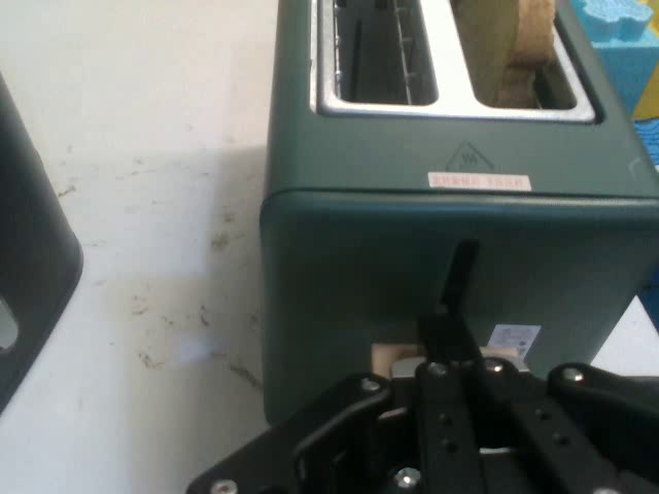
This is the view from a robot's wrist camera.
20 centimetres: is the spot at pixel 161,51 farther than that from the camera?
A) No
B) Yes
B

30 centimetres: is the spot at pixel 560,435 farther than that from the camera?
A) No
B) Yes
A

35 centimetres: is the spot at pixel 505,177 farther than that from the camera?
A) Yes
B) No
B

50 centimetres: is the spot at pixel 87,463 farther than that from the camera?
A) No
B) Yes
A

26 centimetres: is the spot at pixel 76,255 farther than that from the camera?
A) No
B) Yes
B

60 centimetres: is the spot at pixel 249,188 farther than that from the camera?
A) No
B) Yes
A

